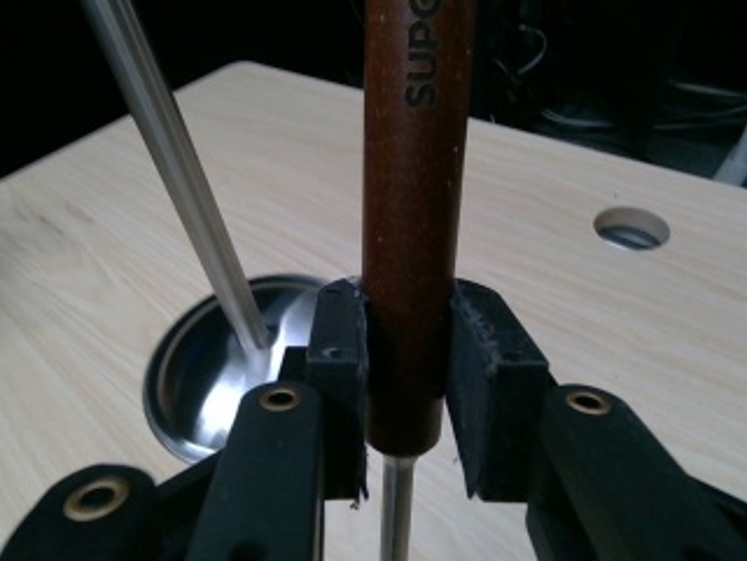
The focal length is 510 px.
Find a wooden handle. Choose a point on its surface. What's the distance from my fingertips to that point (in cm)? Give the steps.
Where the fingertips would meet: at (394, 310), depth: about 11.2 cm
Wooden handle: at (419, 29), depth: about 7.3 cm
Ahead = object depth - fingertip depth = 7.3 - 11.2 = -3.9 cm
Right of the fingertips: about 0.1 cm
Down from the fingertips: about -4.3 cm
Distance = sqrt(ahead^2 + right^2 + down^2) = sqrt((-3.9)^2 + 0.1^2 + (-4.3)^2) = 5.8 cm
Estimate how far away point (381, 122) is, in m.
0.077
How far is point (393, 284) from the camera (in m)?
0.085
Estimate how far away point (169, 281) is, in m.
0.386
